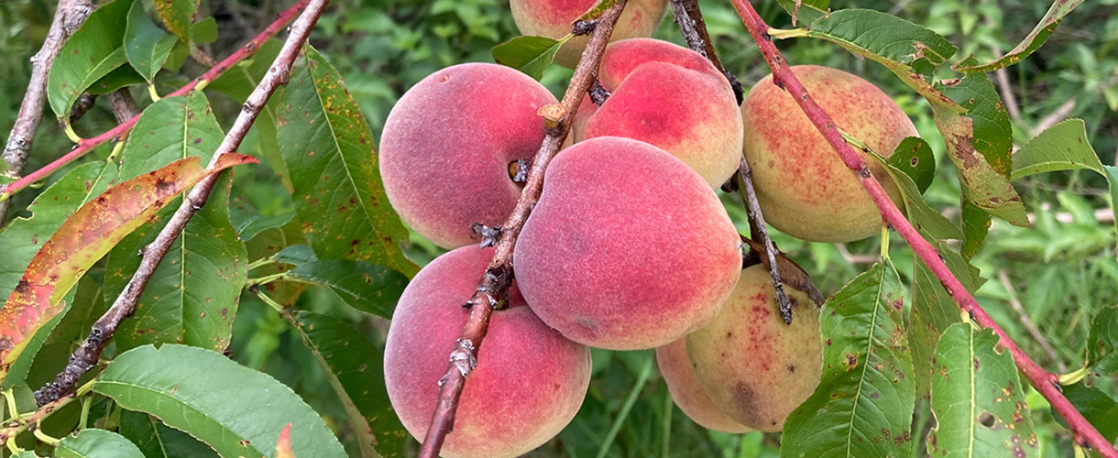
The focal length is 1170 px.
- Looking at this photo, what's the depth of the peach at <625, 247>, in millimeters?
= 312
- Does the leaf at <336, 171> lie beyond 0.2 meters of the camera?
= yes
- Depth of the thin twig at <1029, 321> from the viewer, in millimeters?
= 714
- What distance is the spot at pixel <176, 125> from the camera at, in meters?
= 0.390
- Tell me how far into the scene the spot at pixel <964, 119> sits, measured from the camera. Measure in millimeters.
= 354
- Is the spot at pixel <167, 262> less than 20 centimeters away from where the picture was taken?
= no
